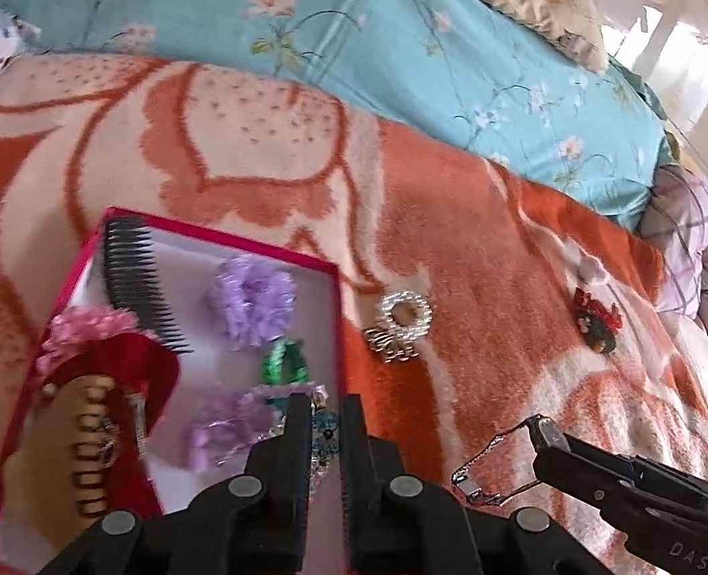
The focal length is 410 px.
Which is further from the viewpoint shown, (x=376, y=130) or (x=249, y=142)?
(x=376, y=130)

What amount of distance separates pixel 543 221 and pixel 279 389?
0.575 m

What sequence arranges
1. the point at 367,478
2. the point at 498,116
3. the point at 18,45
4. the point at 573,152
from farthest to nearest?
the point at 573,152 → the point at 498,116 → the point at 18,45 → the point at 367,478

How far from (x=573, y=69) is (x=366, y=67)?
403 mm

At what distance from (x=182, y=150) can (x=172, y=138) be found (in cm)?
2.1

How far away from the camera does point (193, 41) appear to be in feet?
1.392

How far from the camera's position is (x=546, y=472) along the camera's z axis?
171mm

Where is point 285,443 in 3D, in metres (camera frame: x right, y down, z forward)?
(-0.016, 0.037, 0.093)

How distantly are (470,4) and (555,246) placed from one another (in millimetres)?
396

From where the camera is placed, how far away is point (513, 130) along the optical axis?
24.96 inches

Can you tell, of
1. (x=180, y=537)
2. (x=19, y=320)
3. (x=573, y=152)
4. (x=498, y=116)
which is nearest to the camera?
(x=180, y=537)

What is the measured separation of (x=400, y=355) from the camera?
1.269 ft

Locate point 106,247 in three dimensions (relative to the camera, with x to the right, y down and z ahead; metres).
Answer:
(-0.191, -0.033, 0.280)

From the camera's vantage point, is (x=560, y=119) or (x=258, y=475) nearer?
(x=258, y=475)

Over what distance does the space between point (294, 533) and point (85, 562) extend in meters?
0.040

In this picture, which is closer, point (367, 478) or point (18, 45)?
point (367, 478)

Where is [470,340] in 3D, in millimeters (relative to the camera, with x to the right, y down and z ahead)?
(124, 55, 422)

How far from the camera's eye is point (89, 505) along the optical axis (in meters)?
0.155

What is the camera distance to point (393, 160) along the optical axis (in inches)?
20.87

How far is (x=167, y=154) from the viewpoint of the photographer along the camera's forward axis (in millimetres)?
388

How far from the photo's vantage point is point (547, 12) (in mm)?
499

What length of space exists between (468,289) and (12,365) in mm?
455

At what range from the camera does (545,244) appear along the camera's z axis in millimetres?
601
